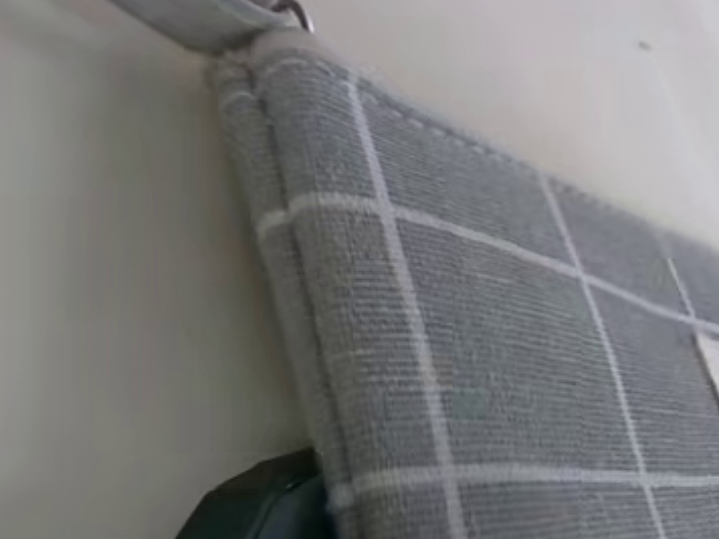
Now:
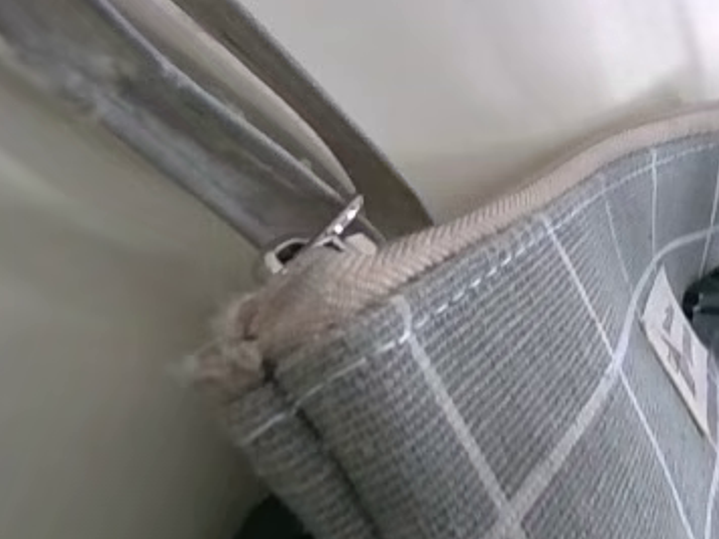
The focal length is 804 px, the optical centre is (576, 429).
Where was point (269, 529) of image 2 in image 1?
on the gripper
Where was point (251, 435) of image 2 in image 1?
on the gripper
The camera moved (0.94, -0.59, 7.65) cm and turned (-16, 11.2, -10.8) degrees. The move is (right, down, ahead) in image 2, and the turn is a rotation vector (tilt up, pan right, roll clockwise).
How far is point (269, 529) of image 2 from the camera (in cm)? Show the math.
In image 1: it moves with the camera, so can't triangulate
Depth by eye ≈ 7.2 cm
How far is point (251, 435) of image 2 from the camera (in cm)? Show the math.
In image 1: it moves with the camera, so can't triangulate
Depth by eye ≈ 6.0 cm
